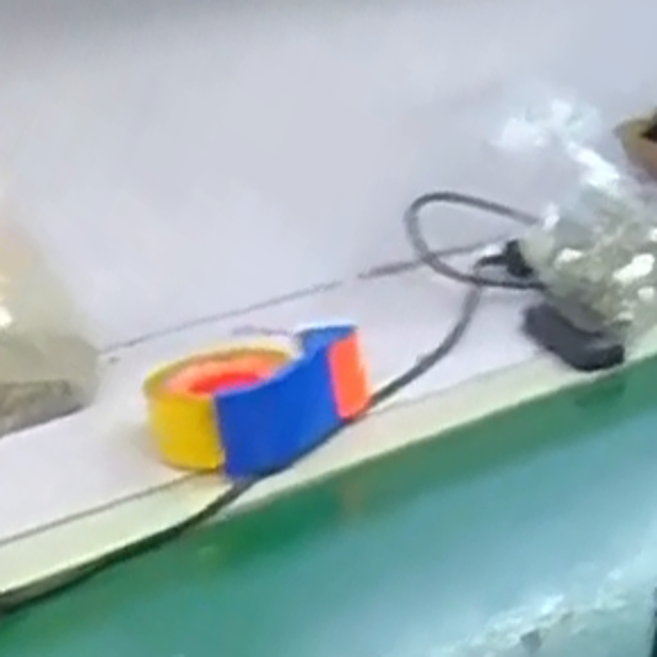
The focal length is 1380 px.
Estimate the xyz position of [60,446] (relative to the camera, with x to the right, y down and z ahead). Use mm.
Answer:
(-199, 88, 1025)

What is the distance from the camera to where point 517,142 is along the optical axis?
121.5 centimetres

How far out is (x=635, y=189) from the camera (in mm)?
1214

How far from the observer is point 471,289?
1214mm

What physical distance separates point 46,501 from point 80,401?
3.32 inches

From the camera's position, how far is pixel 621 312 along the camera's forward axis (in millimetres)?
1131

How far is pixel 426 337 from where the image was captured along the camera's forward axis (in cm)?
128.4

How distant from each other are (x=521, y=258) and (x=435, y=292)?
0.09 metres

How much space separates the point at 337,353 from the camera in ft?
3.19

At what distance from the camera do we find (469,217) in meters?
1.31

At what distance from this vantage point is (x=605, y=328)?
3.605 ft

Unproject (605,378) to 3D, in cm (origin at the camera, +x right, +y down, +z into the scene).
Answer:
(20.9, 3.8, 103.2)

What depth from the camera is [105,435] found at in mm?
1051

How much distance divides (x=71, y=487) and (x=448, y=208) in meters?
0.49

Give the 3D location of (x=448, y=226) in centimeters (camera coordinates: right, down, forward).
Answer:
(11.6, -9.8, 133.2)

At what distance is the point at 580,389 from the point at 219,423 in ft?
0.93
